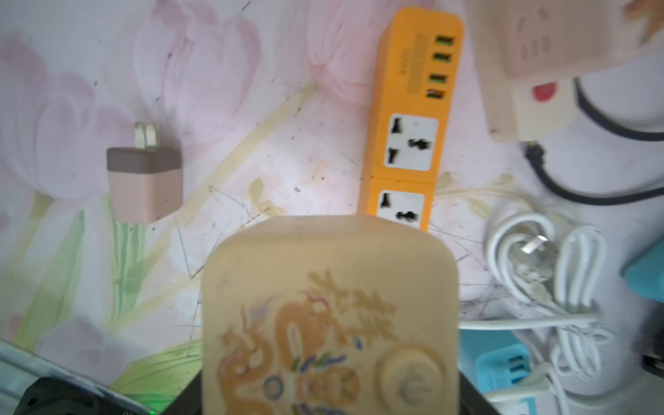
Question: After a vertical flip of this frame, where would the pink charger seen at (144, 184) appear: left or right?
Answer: left

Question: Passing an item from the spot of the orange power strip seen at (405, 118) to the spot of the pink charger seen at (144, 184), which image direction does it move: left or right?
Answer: left

